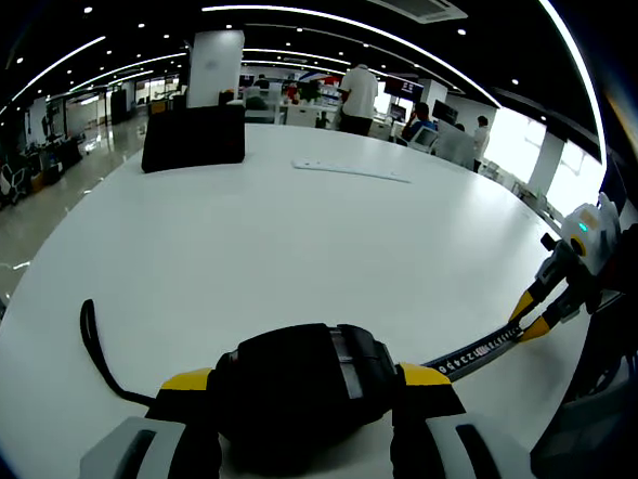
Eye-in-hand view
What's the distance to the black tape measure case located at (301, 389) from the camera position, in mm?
63 millimeters

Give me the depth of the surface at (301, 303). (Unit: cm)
18.9 centimeters

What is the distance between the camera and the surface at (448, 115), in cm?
348.2 centimeters

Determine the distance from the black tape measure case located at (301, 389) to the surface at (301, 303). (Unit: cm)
12.7 centimeters

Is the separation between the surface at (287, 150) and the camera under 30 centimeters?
no

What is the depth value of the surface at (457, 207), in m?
0.474 meters

